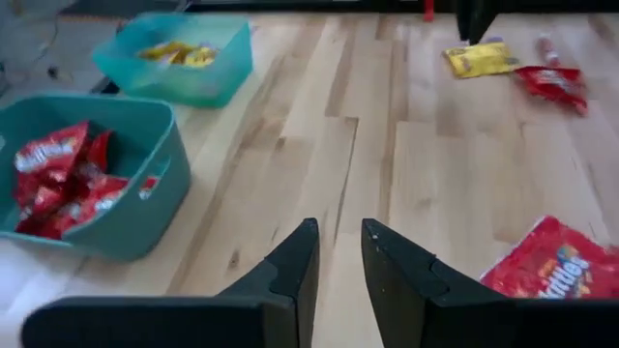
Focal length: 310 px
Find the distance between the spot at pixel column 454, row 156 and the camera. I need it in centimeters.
32.4

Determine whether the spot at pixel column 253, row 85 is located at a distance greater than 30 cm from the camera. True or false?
true

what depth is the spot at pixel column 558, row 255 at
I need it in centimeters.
24.1

